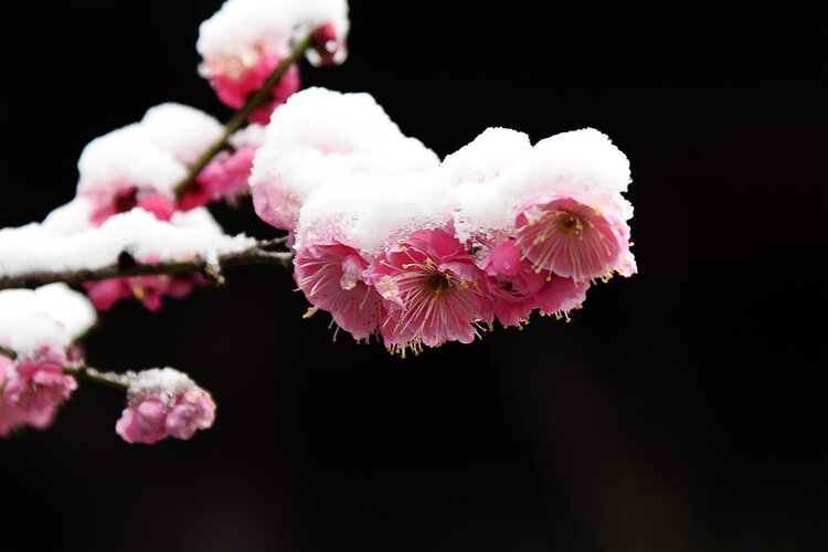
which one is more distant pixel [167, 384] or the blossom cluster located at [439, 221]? pixel [167, 384]
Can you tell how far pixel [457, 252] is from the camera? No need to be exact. 9 inches
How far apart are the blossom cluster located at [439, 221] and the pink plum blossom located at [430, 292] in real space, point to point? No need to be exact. 1 inch
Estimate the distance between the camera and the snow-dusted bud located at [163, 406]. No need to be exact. 11 inches
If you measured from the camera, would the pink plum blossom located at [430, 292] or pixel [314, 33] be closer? the pink plum blossom located at [430, 292]
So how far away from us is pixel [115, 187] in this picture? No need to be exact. 13 inches
